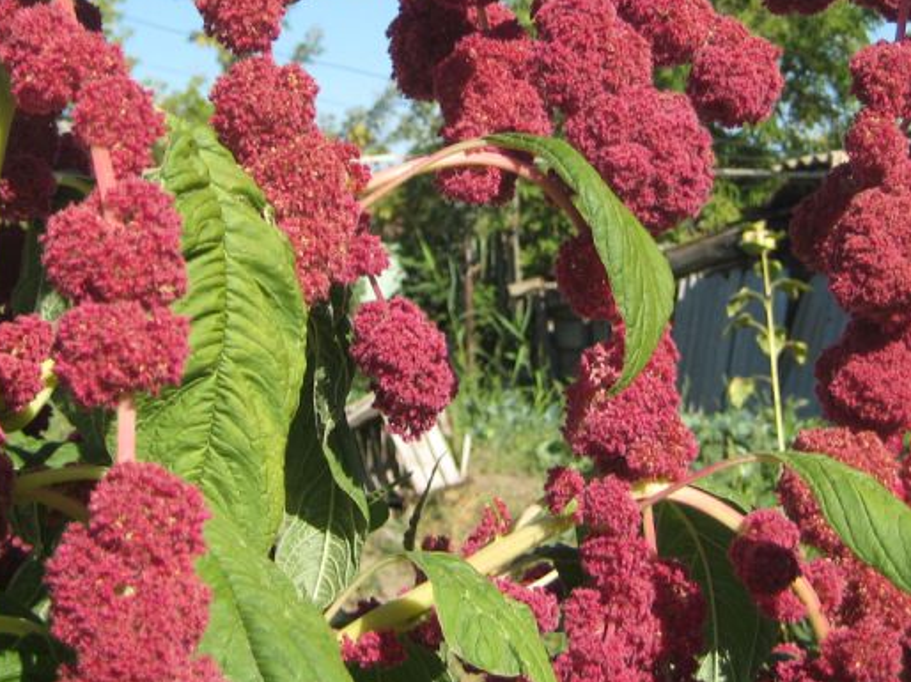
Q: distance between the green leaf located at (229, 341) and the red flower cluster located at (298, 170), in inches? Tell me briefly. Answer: About 2.9 inches, straight-line.
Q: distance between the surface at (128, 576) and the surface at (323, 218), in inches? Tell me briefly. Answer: About 6.9 inches, straight-line.
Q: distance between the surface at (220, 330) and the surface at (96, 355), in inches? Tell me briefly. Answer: About 3.0 inches, straight-line.
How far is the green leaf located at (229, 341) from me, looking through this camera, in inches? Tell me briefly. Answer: 33.2 inches from the camera.
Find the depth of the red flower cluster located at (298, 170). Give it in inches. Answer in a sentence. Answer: Its depth is about 34.1 inches.
